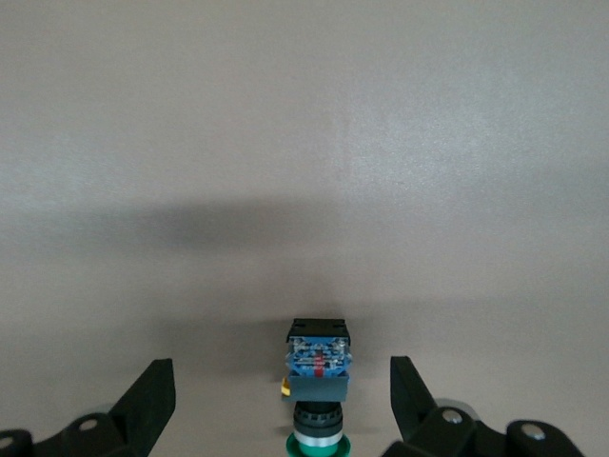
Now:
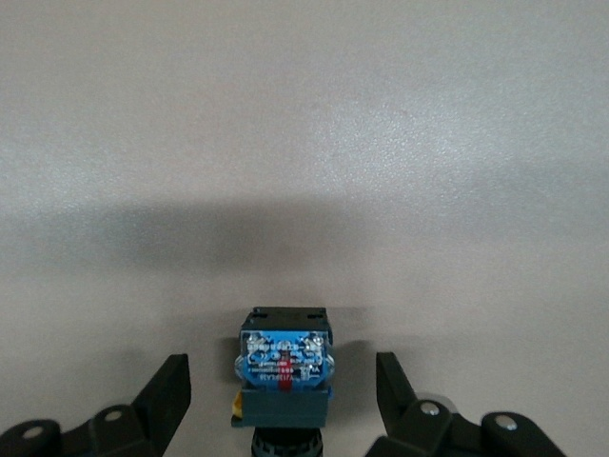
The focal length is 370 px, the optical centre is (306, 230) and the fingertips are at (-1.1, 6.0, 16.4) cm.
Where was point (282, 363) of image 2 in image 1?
[317, 358]
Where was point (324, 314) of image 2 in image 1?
[343, 324]
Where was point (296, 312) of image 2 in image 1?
[325, 323]
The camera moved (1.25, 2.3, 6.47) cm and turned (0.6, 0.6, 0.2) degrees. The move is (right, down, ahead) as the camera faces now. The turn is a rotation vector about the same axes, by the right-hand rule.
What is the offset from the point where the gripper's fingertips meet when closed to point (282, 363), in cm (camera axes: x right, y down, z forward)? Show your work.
Match in image 1: (317, 358)
Lens distortion: small
Corrected for the turn = (317, 358) rotated by (-0.6, -0.6, -0.2) degrees = (314, 362)
Parallax in x = 314 - 282 = 32 px
Pixels from centre = 314 - 306 = 8 px
Depth = (focal length * move right - pixels from centre * move ahead) / parallax = (370 * 1.25 - 8 * 6.47) / 32 = (462.5 - 51.76) / 32 = 410.74 / 32 = 12.8 cm
Right of the camera = (x - centre x) * depth / focal length = (282 - 306) * 12.8 / 370 = -0.8 cm
Down from the camera = (y - centre y) * depth / focal length = (363 - 230) * 12.8 / 370 = 4.6 cm
Offset = (right, down, depth) - fingertips = (-0.8, 4.6, 12.8) - (-1.1, 6.0, 16.4) = (0.3, -1.4, -3.6) cm
If I closed now, would that point be between the fingertips? maybe
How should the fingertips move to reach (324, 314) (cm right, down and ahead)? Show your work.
Match in image 1: (343, 324)
Lens distortion: small
Corrected for the turn = (343, 324) rotated by (-0.6, -0.6, -0.2) degrees = (340, 328)
Parallax in x = 340 - 324 = 16 px
Pixels from centre = 340 - 306 = 34 px
Depth = (focal length * move right - pixels from centre * move ahead) / parallax = (370 * 1.25 - 34 * 6.47) / 16 = (462.5 - 219.98) / 16 = 242.52 / 16 = 15.2 cm
Right of the camera = (x - centre x) * depth / focal length = (324 - 306) * 15.2 / 370 = 0.7 cm
Down from the camera = (y - centre y) * depth / focal length = (314 - 230) * 15.2 / 370 = 3.5 cm
Offset = (right, down, depth) - fingertips = (0.7, 3.5, 15.2) - (-1.1, 6.0, 16.4) = (1.8, -2.5, -1.2) cm
If I closed now, would that point be between the fingertips? no
